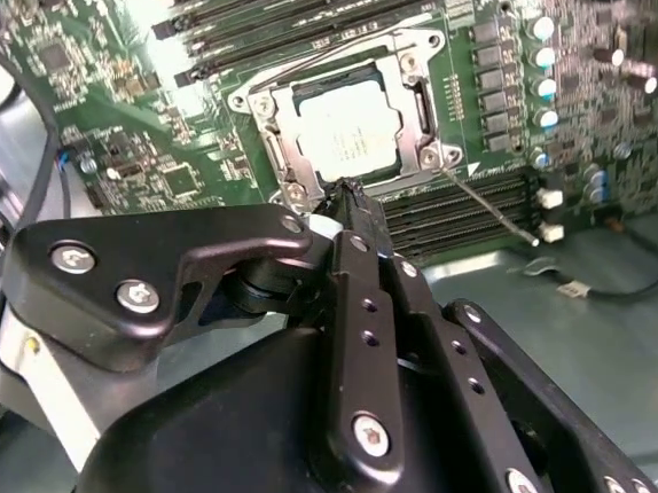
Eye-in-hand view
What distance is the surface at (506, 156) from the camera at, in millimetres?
232 mm

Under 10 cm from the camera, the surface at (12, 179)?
No

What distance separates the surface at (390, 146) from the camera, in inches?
9 in

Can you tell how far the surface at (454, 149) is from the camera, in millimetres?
228 mm

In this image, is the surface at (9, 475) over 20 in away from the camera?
No

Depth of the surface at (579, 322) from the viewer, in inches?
8 in

